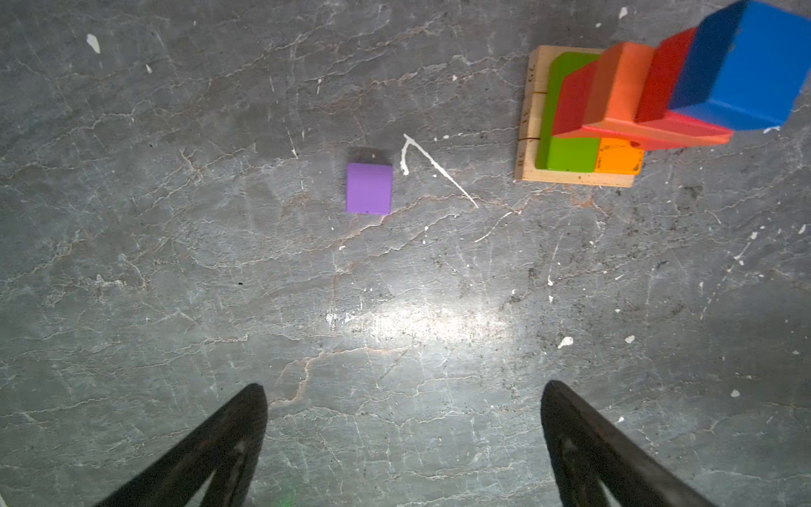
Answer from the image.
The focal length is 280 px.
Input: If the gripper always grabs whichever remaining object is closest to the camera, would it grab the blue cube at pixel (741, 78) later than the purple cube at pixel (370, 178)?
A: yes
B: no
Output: B
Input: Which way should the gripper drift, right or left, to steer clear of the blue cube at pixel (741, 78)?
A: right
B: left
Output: B
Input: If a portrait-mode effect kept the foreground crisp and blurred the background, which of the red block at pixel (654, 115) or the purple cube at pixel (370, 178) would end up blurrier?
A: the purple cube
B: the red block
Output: A
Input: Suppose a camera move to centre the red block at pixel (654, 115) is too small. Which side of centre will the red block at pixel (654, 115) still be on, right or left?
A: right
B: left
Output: A
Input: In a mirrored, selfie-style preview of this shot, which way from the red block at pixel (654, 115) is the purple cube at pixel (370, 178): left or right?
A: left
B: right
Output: B
